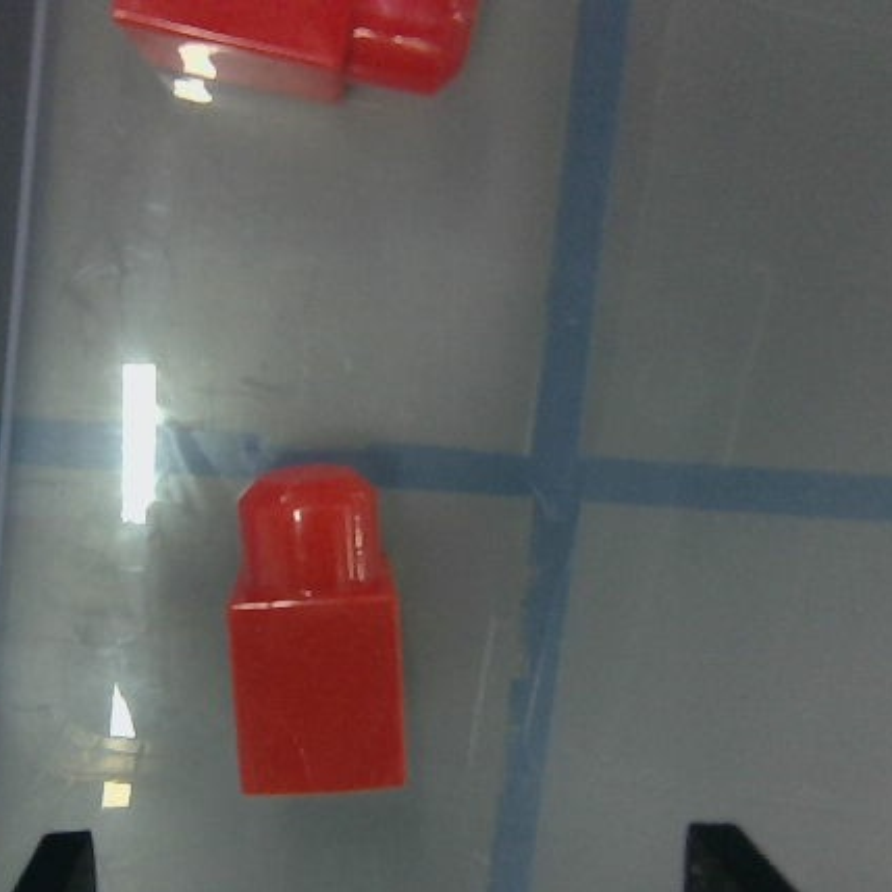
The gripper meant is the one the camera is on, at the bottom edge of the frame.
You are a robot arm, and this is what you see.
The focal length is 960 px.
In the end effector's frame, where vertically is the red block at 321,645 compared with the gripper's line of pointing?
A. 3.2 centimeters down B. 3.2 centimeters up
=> B.
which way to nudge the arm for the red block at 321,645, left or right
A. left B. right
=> A.
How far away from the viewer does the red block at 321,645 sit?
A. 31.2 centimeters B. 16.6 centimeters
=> B.
